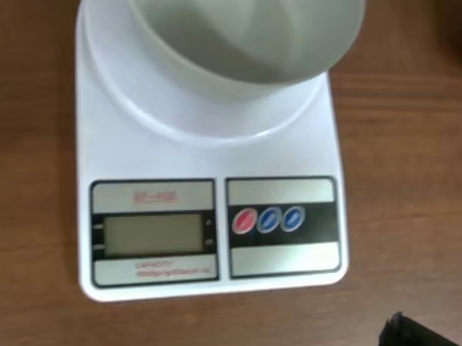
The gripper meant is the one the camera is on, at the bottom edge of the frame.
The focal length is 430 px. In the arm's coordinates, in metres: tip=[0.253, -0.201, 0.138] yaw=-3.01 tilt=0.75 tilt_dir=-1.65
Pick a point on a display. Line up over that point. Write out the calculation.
Display: at (137, 234)
Going straight down, the gripper lands at: (127, 316)
Offset right in the picture: about 0.002 m
Offset up in the picture: about 0.042 m
Picture right, in the arm's axes = (cos(yaw), sin(yaw)) = (cos(-3.01), sin(-3.01)) = (-0.991, -0.131)
Picture up, in the arm's axes = (-sin(yaw), cos(yaw)) = (0.131, -0.991)
Move = offset right * picture right + offset up * picture up = 0.002 * (-0.991, -0.131) + 0.042 * (0.131, -0.991) = (0.004, -0.042) m
New position = tip + move = (0.253, -0.201) + (0.004, -0.042) = (0.257, -0.243) m
Length of the move = sqrt(0.004^2 + (-0.042)^2) = 0.042 m
Lined up already (within 0.02 m)? 0.042 >= 0.02, so no
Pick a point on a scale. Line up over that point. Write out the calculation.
Scale: at (212, 206)
Going straight down, the gripper lands at: (127, 316)
Offset right in the picture: about 0.042 m
Offset up in the picture: about 0.059 m
Picture right, in the arm's axes = (cos(yaw), sin(yaw)) = (cos(-3.01), sin(-3.01)) = (-0.991, -0.131)
Picture up, in the arm's axes = (-sin(yaw), cos(yaw)) = (0.131, -0.991)
Move = offset right * picture right + offset up * picture up = 0.042 * (-0.991, -0.131) + 0.059 * (0.131, -0.991) = (-0.034, -0.064) m
New position = tip + move = (0.253, -0.201) + (-0.034, -0.064) = (0.219, -0.265) m
Length of the move = sqrt((-0.034)^2 + (-0.064)^2) = 0.072 m
Lined up already (within 0.02 m)? 0.072 >= 0.02, so no
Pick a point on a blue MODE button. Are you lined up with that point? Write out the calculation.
Blue MODE button: at (294, 216)
Going straight down, the gripper lands at: (127, 316)
Offset right in the picture: about 0.091 m
Offset up in the picture: about 0.057 m
Picture right, in the arm's axes = (cos(yaw), sin(yaw)) = (cos(-3.01), sin(-3.01)) = (-0.991, -0.131)
Picture up, in the arm's axes = (-sin(yaw), cos(yaw)) = (0.131, -0.991)
Move = offset right * picture right + offset up * picture up = 0.091 * (-0.991, -0.131) + 0.057 * (0.131, -0.991) = (-0.083, -0.068) m
New position = tip + move = (0.253, -0.201) + (-0.083, -0.068) = (0.170, -0.269) m
Length of the move = sqrt((-0.083)^2 + (-0.068)^2) = 0.107 m
Lined up (within 0.02 m)? 0.107 >= 0.02, so no
